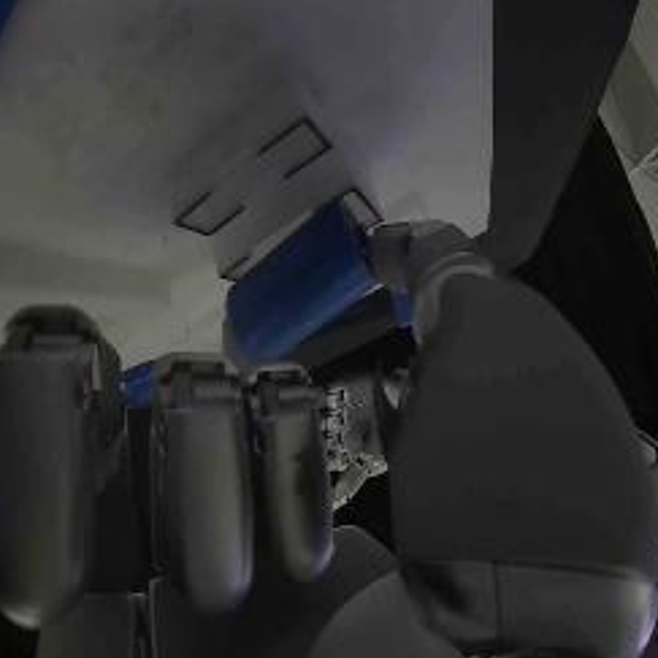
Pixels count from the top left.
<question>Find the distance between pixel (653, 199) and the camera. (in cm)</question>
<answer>108.5 centimetres</answer>
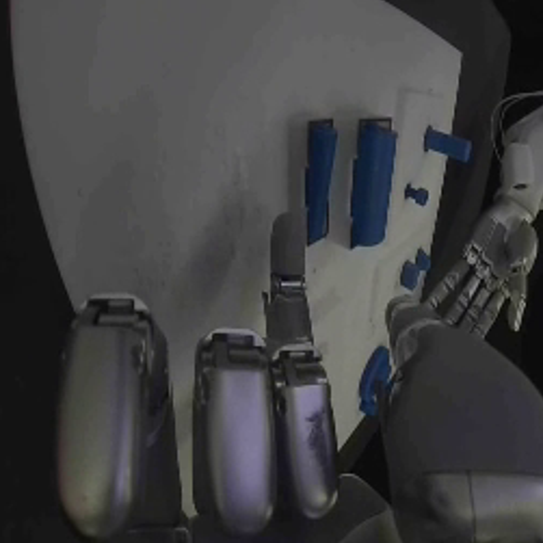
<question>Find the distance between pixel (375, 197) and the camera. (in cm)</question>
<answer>16.8 centimetres</answer>
